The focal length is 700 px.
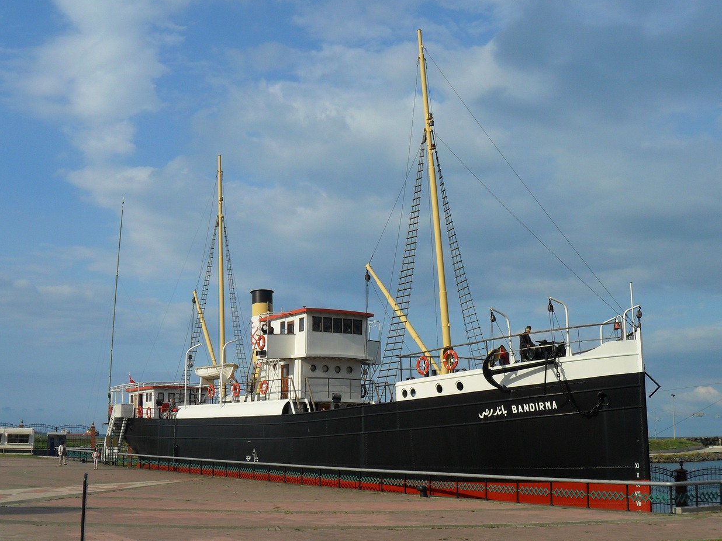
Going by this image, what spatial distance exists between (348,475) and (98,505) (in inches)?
357

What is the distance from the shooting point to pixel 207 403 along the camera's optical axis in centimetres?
3697

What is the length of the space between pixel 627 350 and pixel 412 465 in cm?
772

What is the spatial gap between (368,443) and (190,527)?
10.7 meters

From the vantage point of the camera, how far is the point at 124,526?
42.7 feet

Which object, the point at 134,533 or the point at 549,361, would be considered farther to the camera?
the point at 549,361

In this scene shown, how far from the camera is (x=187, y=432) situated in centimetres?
3450

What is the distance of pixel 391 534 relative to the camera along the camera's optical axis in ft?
41.4

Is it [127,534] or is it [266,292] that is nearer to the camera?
[127,534]

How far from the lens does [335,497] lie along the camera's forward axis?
20.1 m

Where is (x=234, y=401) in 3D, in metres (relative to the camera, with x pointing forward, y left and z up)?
(32.48, 5.89, -6.10)

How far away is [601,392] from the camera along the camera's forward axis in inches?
681

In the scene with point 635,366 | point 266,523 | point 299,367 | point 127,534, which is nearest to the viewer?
point 127,534

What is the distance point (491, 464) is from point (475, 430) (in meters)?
1.03

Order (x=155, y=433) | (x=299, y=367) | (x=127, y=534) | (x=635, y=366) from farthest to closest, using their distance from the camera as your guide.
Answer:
1. (x=155, y=433)
2. (x=299, y=367)
3. (x=635, y=366)
4. (x=127, y=534)

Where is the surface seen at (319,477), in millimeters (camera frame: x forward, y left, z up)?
(24640, 1462, -7289)

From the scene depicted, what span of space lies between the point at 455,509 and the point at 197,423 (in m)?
19.7

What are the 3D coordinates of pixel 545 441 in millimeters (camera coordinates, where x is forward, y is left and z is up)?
(18258, -4834, -4493)

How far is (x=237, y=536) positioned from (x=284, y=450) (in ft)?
49.5

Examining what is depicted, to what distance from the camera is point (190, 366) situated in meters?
37.5

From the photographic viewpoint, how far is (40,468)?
3423cm

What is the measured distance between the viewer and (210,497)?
1992 centimetres

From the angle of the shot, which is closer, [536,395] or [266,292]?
[536,395]
